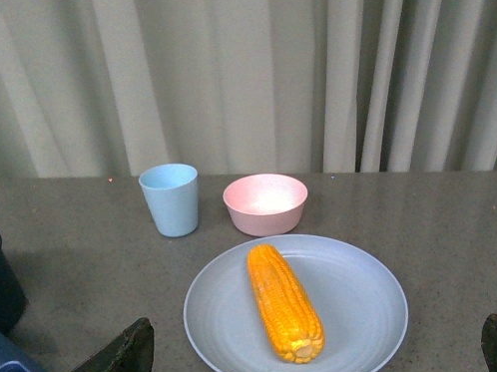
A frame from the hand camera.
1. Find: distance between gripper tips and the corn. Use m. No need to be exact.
0.26
